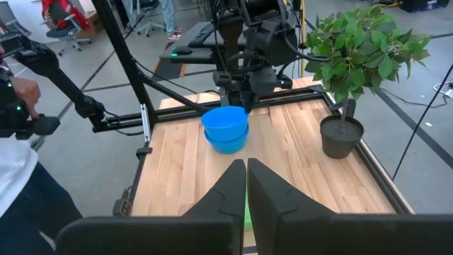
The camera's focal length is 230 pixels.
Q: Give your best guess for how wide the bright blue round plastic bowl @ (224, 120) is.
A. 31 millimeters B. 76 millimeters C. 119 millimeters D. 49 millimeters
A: C
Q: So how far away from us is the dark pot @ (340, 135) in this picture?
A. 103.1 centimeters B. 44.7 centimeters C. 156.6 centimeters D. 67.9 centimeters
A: D
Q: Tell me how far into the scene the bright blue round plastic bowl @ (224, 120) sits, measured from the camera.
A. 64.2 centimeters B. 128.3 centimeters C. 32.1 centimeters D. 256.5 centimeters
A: A
